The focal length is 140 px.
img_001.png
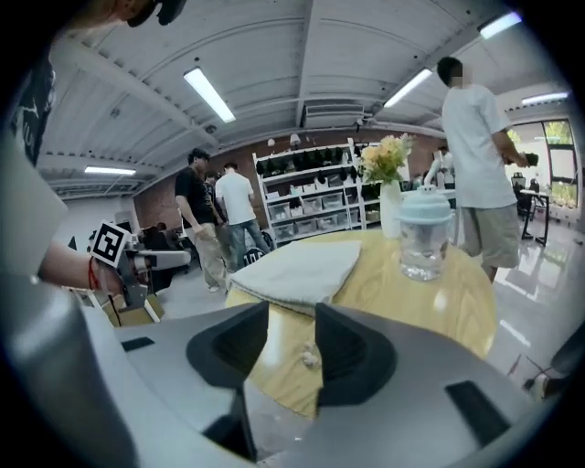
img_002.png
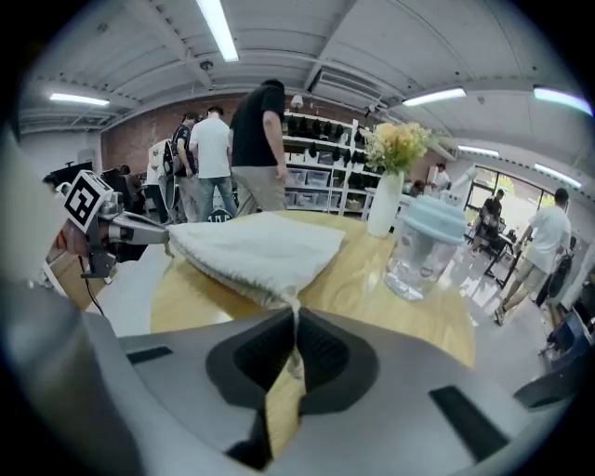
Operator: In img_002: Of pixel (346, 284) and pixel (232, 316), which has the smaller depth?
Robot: pixel (232, 316)
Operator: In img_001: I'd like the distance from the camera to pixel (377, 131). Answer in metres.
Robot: 2.90
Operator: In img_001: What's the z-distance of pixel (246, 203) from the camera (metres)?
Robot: 1.82
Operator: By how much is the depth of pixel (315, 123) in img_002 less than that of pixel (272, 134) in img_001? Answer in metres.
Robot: 0.76
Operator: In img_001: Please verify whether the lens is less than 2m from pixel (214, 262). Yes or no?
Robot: Yes
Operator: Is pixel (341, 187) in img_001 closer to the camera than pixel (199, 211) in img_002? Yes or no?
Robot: No
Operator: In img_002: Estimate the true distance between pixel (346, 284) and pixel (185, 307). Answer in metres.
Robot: 0.23
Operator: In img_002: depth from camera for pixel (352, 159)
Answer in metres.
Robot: 2.52
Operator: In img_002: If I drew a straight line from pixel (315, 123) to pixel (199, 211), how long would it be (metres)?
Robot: 2.37
